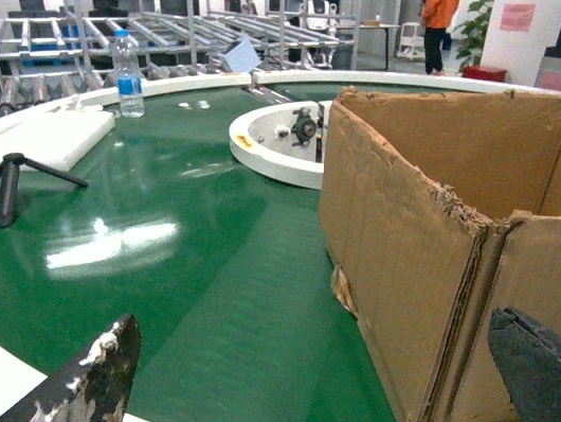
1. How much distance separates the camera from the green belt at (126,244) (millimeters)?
Roughly 580 millimeters from the viewpoint.
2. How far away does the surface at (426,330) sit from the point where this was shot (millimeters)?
Somewhere near 259 millimeters.
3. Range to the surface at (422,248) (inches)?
Somewhere near 10.3 inches.
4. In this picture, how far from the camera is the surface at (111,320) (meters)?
Looks like 0.441 meters.
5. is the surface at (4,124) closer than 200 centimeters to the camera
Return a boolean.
true
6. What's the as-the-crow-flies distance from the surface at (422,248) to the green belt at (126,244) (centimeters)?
Approximately 43.6 centimeters.
